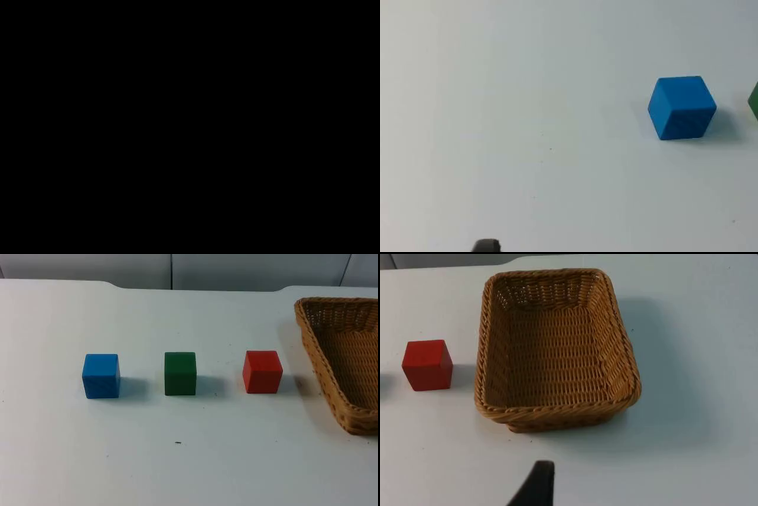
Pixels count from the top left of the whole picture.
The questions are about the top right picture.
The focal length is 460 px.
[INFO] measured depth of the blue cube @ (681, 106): 49 cm.
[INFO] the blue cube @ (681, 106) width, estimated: 8 cm.
